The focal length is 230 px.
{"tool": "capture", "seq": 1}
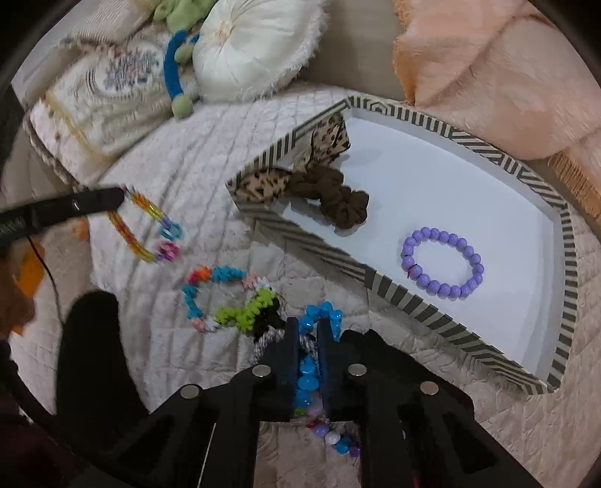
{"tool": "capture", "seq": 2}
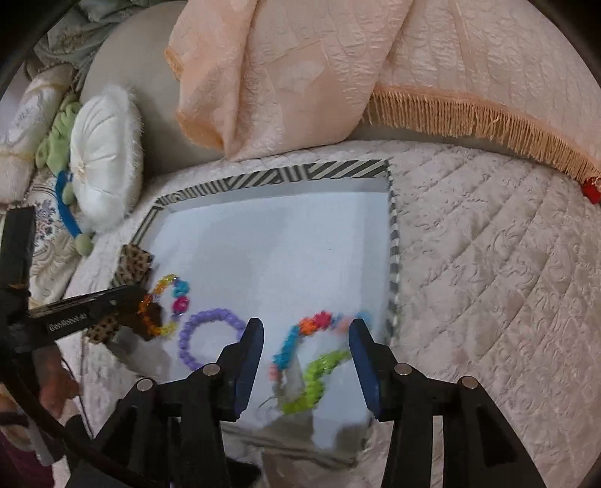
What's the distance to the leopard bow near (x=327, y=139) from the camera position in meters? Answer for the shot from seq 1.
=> 0.201 meters
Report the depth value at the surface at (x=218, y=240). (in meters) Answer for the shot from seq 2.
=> 0.244 meters
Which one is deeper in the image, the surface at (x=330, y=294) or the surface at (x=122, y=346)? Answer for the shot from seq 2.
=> The surface at (x=122, y=346)
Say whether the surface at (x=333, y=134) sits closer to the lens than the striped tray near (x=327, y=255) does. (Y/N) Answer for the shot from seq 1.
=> N
